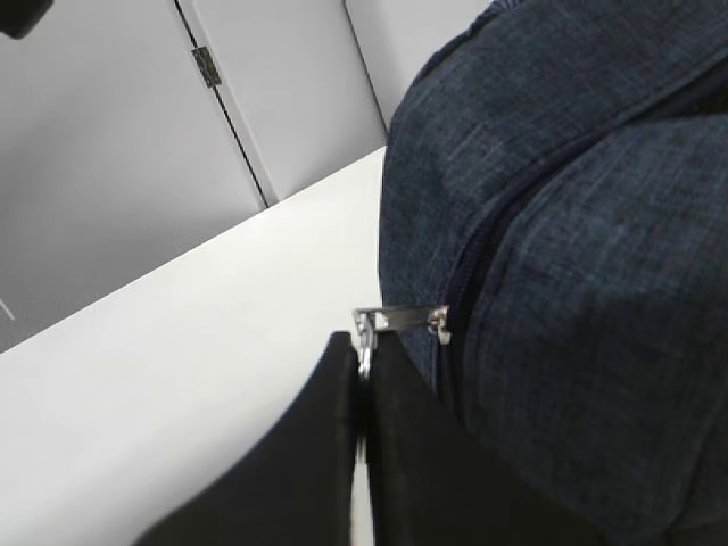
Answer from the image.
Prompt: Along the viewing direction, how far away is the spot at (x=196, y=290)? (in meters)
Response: 0.612

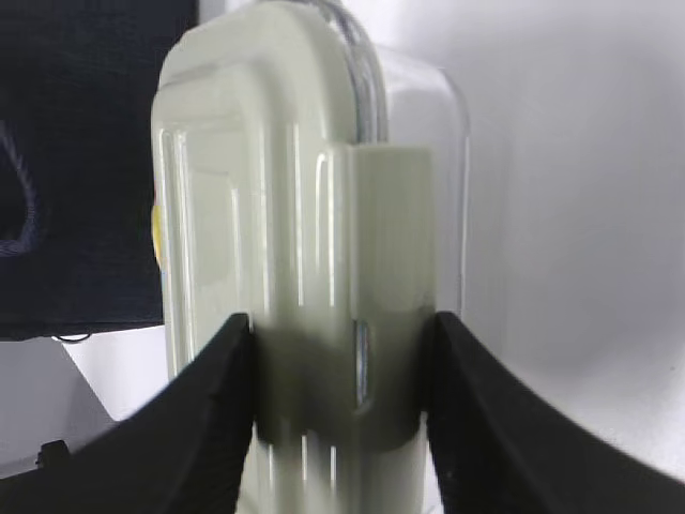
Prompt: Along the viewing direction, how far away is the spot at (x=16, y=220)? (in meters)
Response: 0.279

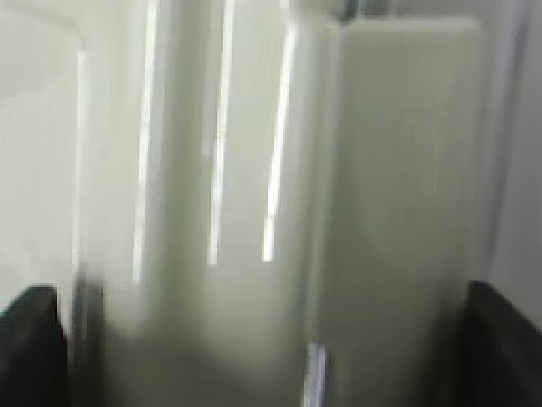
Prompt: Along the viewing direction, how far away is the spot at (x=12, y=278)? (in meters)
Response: 0.138

